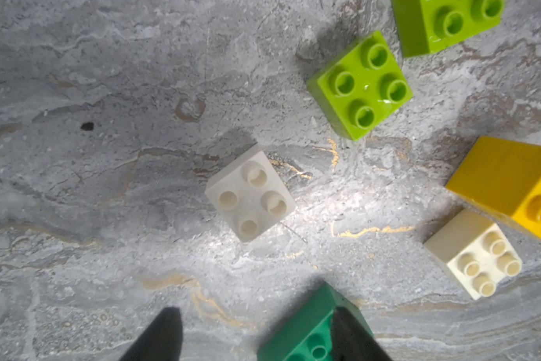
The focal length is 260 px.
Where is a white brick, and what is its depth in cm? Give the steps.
Position in the image: (250, 192)
Endpoints: (222, 216), (277, 175)
Span in the image = √((277 − 222)² + (216 − 175)²) = 69 px
Actual span ≈ 3.1 cm
Distance from the camera = focal length × actual span ÷ span in the image = 260 × 3.1 ÷ 69 = 11.7 cm
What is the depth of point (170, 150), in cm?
13.3
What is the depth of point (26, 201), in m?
0.134
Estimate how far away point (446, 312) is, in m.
0.172
